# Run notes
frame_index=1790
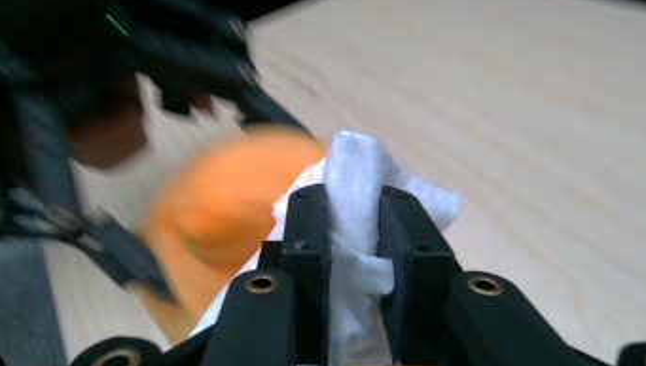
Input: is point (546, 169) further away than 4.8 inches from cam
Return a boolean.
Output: true
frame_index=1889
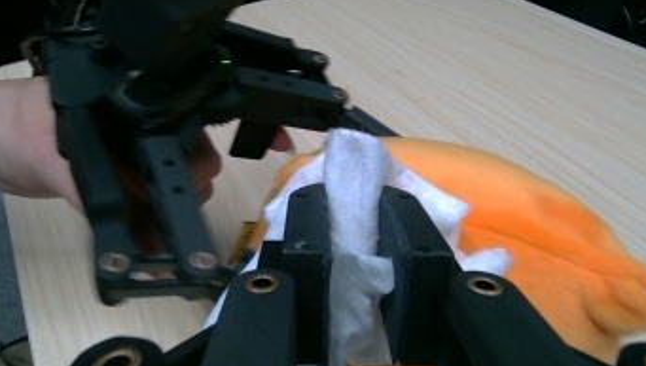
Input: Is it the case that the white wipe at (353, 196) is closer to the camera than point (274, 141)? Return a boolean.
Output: true
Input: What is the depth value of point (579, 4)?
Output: about 51.8 inches
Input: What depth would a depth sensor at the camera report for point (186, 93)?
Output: about 5.3 inches
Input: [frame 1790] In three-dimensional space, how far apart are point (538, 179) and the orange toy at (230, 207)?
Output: about 9.4 inches
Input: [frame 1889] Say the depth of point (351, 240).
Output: about 3.7 inches
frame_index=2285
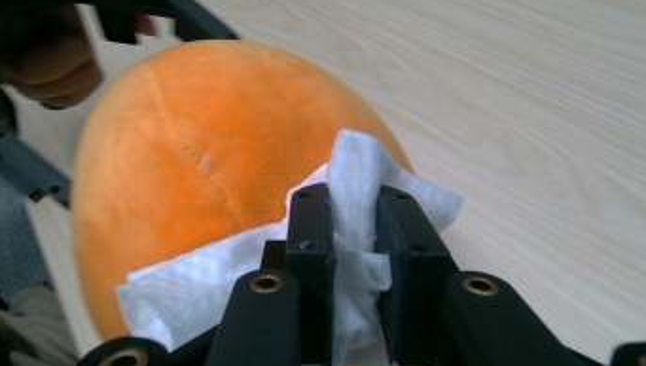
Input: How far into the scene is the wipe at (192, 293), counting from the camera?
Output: about 3.3 inches
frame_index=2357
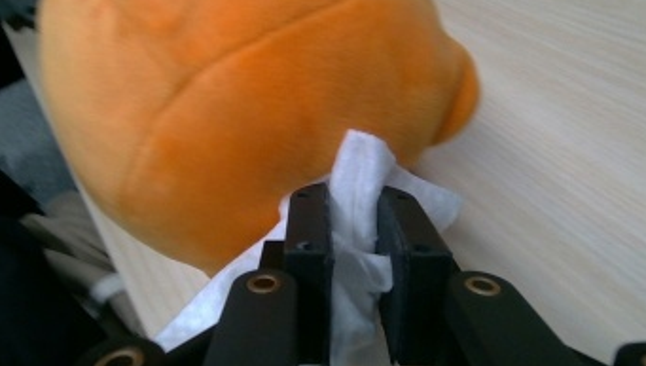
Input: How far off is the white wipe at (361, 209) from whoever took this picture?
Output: about 3.7 inches
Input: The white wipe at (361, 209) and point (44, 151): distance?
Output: about 58.7 inches
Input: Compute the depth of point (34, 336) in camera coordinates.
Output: about 8.5 inches
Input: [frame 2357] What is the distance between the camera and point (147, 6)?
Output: about 3.9 inches
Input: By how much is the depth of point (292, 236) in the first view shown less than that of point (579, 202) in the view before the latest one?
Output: 5.1 inches
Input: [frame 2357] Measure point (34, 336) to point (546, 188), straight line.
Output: about 10.1 inches
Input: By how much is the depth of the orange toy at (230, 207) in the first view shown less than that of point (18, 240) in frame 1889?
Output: 4.9 inches
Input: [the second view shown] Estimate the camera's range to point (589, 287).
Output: about 4.7 inches
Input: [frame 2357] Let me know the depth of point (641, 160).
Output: about 5.6 inches
